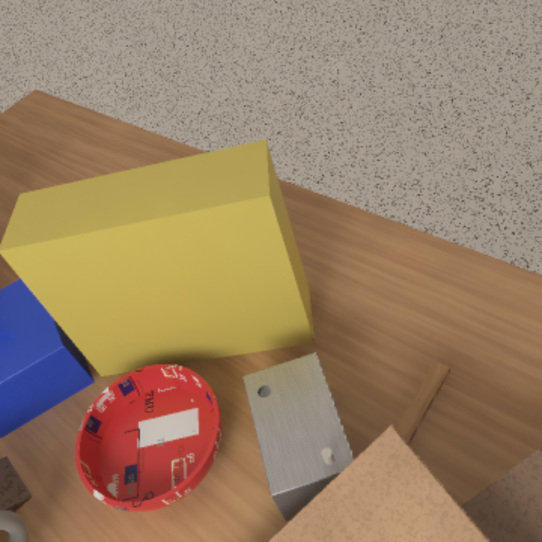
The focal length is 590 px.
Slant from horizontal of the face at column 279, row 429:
0 deg
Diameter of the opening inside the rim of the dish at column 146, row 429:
8.9 centimeters
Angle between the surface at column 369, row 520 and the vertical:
68 deg
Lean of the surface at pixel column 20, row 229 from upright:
90 deg
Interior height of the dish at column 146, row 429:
1.8 centimeters
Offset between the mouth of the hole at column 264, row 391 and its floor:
0.4 centimeters
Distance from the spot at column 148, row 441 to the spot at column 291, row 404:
10.6 centimeters
